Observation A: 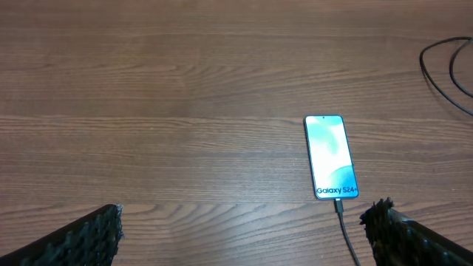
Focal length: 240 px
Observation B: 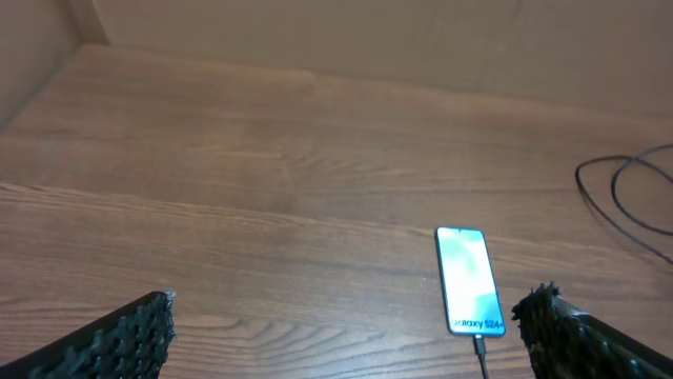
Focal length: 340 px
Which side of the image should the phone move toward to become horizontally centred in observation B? left
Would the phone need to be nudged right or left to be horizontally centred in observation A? left
